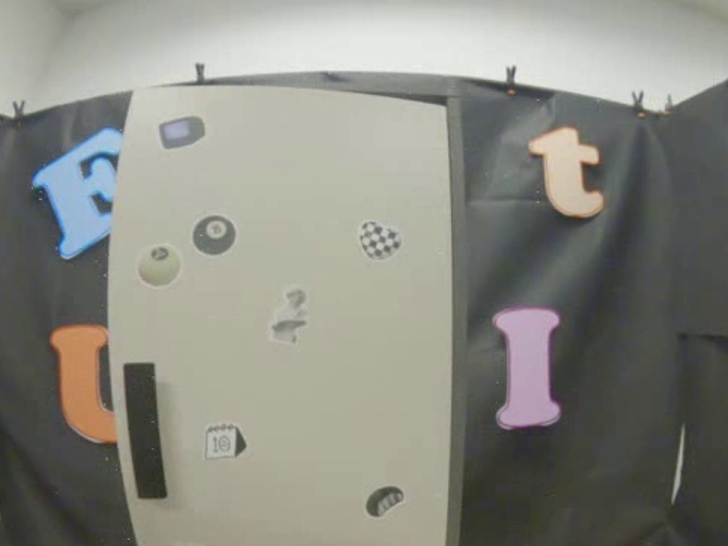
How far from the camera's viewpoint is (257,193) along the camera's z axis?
429 mm

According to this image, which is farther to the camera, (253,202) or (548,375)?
(548,375)

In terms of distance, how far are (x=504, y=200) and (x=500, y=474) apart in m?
0.740

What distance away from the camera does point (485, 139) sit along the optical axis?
3.863ft

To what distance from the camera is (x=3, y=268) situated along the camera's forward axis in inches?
39.59

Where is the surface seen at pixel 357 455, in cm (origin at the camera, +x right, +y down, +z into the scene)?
(-0.7, 18.7, 40.9)

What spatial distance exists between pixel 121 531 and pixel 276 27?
5.305 feet

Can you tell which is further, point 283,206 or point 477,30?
point 477,30

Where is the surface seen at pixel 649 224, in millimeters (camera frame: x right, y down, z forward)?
(729, -186, 1106)

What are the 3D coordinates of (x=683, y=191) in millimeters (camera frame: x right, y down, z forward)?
(837, -308, 1083)

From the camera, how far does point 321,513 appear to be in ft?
1.280

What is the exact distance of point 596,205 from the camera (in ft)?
3.639

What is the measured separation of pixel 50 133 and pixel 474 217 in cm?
120.6

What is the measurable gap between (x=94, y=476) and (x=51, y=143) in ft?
3.394

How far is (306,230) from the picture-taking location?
1.426 ft

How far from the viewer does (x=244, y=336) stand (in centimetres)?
40.5

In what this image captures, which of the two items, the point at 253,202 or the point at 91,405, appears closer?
the point at 253,202

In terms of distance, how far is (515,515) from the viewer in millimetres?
961

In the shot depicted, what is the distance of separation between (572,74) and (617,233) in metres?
0.579

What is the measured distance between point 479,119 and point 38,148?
120.8 cm

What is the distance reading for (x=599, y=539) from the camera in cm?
93.2
